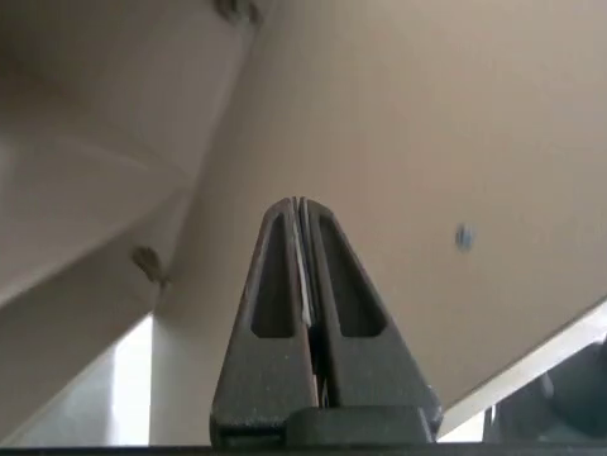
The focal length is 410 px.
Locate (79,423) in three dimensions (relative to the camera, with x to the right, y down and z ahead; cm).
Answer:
(-35.9, 31.3, 62.0)

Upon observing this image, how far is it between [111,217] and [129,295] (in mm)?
257

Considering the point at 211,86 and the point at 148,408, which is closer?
the point at 211,86

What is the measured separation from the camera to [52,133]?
0.449m

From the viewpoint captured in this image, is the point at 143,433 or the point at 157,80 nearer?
the point at 157,80

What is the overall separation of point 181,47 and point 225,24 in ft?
0.191

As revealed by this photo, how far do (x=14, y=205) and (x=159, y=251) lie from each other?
0.732 ft

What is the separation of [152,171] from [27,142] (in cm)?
13.6

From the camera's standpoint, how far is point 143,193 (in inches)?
18.01

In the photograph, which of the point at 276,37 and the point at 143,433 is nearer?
the point at 276,37

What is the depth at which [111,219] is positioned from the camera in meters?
0.406

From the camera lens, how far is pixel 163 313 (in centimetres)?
62.2

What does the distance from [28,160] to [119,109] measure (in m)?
0.122

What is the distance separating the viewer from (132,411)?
0.682 meters

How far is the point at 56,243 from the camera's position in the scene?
355 millimetres

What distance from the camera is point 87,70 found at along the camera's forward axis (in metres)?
0.468

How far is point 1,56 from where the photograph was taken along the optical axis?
0.496 metres

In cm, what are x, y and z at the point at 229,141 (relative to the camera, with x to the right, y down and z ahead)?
(-8.1, -9.4, 44.3)

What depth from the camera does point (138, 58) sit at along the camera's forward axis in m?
0.437

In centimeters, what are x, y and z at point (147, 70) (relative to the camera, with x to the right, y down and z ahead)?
(-17.2, -17.4, 44.0)

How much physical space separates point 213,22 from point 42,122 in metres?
0.238
